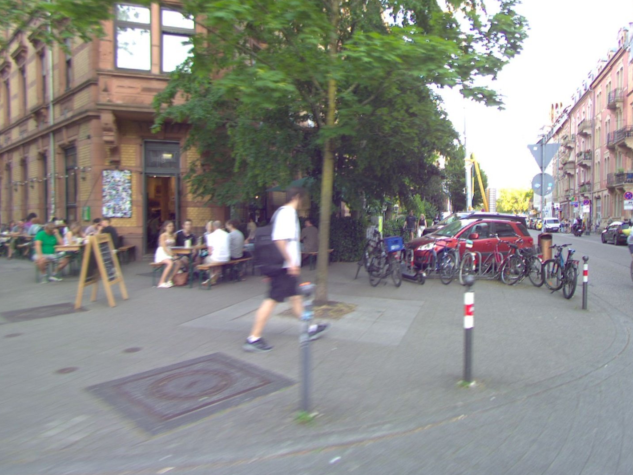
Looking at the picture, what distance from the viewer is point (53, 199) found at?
1656cm

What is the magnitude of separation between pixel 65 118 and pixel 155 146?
3251mm

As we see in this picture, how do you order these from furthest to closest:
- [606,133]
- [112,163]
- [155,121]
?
1. [606,133]
2. [112,163]
3. [155,121]

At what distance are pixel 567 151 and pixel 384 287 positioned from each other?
214 feet

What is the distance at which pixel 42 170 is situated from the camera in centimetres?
1808

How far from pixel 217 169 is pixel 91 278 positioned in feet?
18.3

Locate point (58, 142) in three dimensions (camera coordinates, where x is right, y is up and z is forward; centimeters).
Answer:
(-893, 321, 1605)

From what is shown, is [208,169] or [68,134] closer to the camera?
[208,169]

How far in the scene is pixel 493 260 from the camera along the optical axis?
1137 cm

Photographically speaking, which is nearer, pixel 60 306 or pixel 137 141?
pixel 60 306

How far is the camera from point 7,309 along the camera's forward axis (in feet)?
23.9

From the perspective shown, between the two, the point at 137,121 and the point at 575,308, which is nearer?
the point at 575,308

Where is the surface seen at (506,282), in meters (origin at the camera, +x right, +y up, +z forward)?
(4.59, -1.03, 10.34)

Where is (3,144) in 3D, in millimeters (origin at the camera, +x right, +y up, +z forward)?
(-14682, 4237, 21872)

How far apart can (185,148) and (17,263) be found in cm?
608

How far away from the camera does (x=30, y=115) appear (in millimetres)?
18483

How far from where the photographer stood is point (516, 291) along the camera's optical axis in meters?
8.93

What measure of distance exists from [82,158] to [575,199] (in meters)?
55.5

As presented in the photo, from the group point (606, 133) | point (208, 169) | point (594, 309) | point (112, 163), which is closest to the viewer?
point (594, 309)

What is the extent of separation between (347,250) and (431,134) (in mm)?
6044

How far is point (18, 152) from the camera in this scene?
783 inches

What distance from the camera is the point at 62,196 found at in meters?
16.3

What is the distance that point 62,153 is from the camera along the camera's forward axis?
1629 cm
